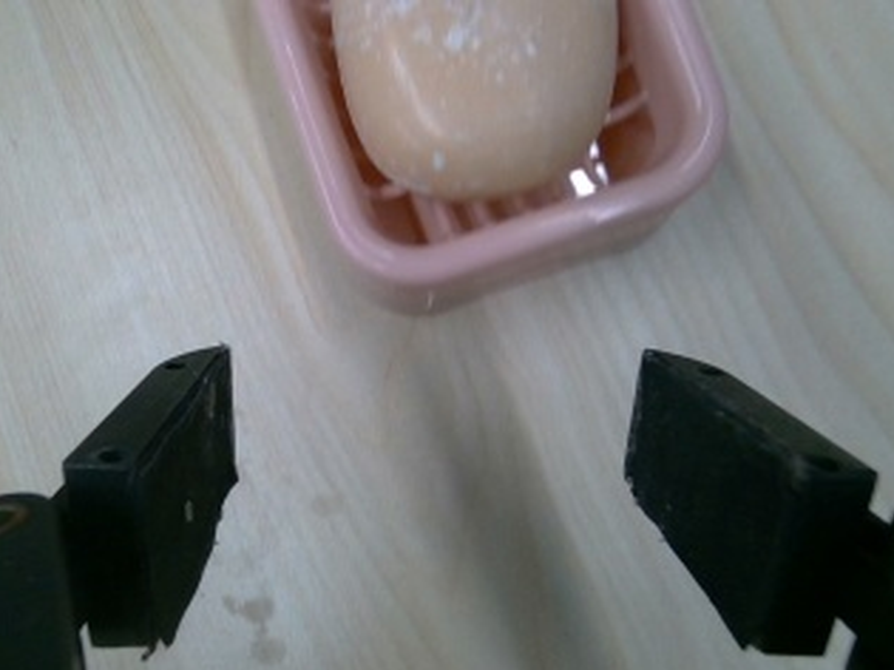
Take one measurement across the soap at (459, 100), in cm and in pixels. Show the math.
Real size ≈ 5.2 cm
Edges: (347, 100), (608, 100)
Size in the image = 608 − 347 = 261 px
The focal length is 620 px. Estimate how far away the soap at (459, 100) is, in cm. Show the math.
Distance = focal length × real size / size in the image = 620 × 5.2 / 261 = 12.4 cm
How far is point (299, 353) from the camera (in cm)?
16.0
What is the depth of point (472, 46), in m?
0.116
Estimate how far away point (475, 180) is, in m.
0.123
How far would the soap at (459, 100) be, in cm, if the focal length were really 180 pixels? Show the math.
Distance = focal length × real size / size in the image = 180 × 5.2 / 261 = 3.6 cm
